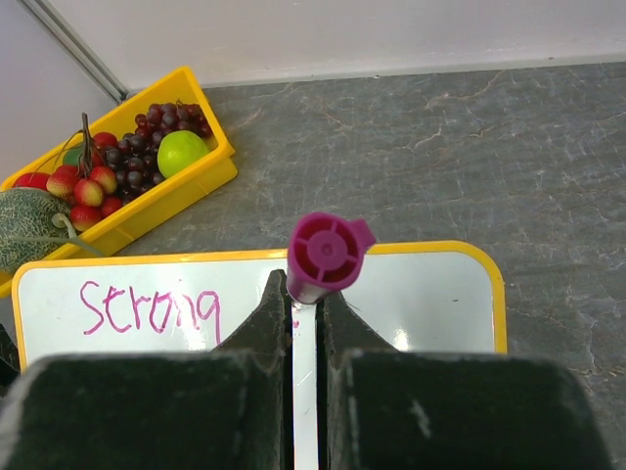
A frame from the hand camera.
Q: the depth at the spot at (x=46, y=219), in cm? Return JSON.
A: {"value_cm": 49.4}
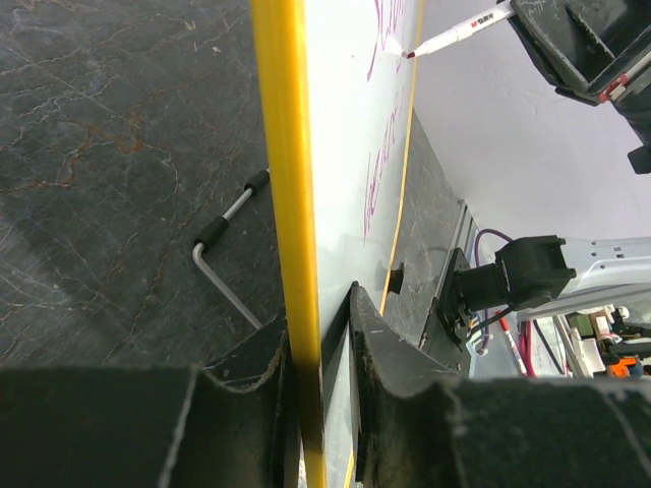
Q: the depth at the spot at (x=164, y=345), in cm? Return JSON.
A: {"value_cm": 20.7}
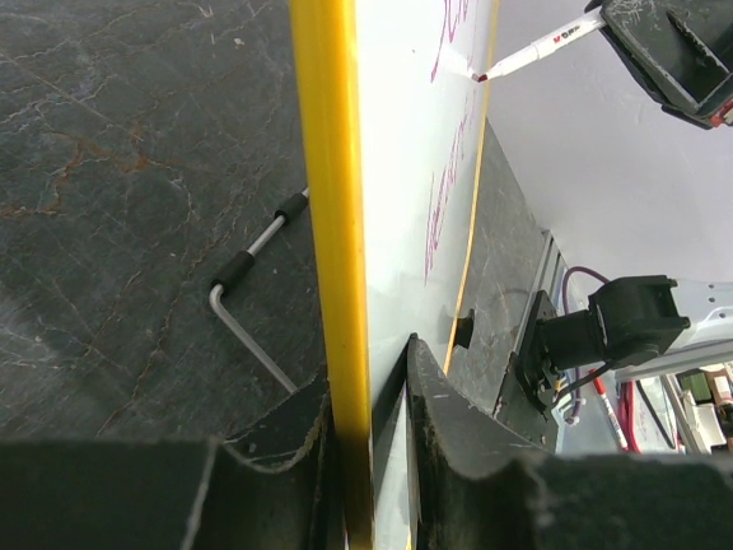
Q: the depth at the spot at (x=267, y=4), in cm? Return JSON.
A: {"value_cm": 36.9}
